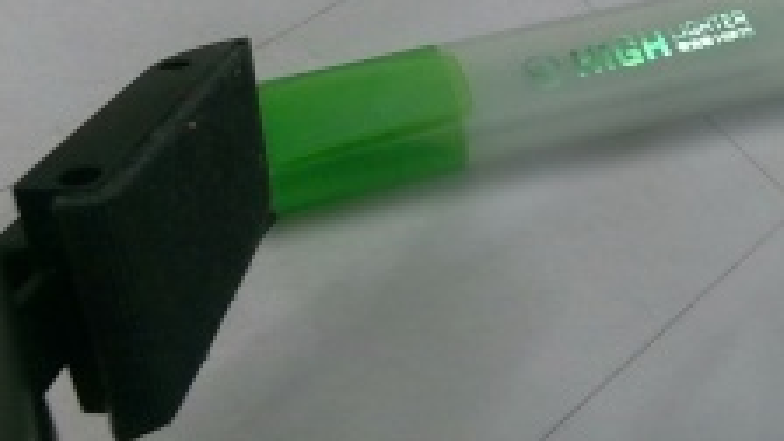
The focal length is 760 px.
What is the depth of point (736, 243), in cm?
14.0
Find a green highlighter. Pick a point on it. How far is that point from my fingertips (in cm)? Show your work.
Where the fingertips would meet: pixel (523, 128), depth ≈ 10.8 cm
Green highlighter: pixel (379, 124), depth ≈ 13.2 cm
Forward = object depth − fingertip depth = 13.2 − 10.8 = 2.4 cm
Right of the fingertips ≈ -2.4 cm
Down from the fingertips ≈ -0.2 cm
Total distance = √(forward² + right² + down²) = √(2.4² + (-2.4)² + (-0.2)²) = 3.4 cm
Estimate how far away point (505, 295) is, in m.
0.132
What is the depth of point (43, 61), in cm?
14.7
